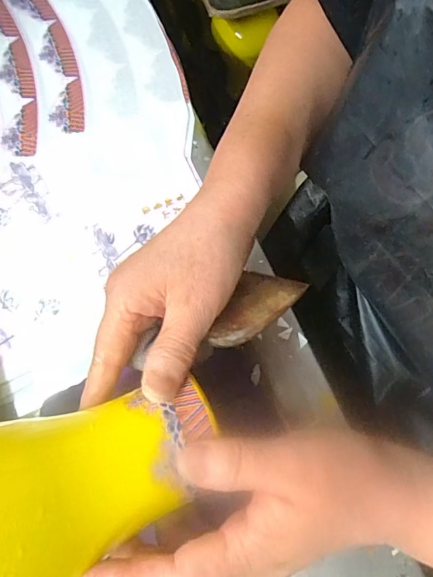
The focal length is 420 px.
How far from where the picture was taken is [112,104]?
1.313 ft

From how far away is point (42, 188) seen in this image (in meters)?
0.386

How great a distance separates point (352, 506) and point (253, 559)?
5.1 cm

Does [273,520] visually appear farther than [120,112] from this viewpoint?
No

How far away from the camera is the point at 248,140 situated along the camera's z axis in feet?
0.819

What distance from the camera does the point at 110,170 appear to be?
0.381 meters

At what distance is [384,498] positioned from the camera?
210 mm

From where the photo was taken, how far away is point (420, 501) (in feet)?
0.701

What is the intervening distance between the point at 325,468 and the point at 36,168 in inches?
13.72

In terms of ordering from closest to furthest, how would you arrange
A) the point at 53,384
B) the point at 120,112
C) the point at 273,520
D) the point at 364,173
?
the point at 273,520, the point at 364,173, the point at 53,384, the point at 120,112

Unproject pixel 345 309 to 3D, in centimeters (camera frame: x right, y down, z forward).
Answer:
(11.9, 1.7, 38.2)

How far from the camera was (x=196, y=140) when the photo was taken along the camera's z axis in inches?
15.24

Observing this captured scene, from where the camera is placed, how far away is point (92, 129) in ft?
1.296

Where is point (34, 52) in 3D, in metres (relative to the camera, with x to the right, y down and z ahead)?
(-0.188, -0.247, 0.426)

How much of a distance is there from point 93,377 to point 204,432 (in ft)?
0.238

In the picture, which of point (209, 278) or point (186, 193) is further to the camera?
point (186, 193)

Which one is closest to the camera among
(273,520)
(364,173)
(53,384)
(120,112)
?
(273,520)

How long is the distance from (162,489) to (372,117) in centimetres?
22.7

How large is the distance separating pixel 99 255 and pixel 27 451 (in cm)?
18.2

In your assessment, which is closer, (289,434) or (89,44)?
(289,434)

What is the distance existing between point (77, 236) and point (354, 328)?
0.260 metres

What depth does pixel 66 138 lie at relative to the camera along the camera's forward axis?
0.398m

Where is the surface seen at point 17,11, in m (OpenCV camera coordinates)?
(-0.213, -0.300, 0.437)
